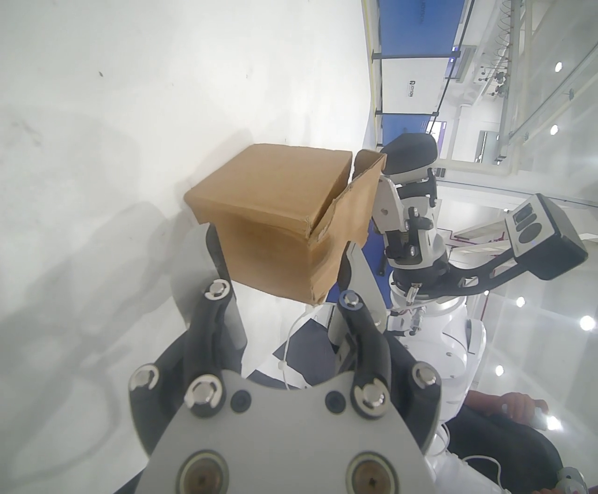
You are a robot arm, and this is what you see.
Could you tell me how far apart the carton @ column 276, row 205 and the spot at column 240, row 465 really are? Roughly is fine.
roughly 4 in
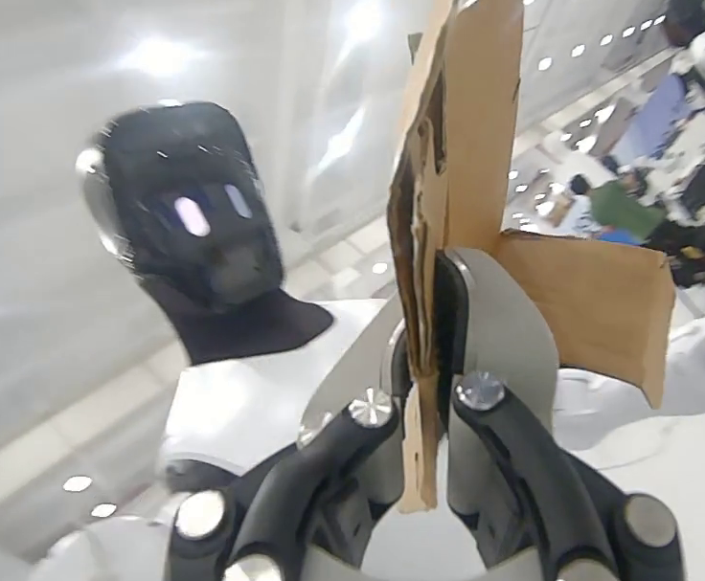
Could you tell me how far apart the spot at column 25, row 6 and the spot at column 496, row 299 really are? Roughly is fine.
roughly 156 in
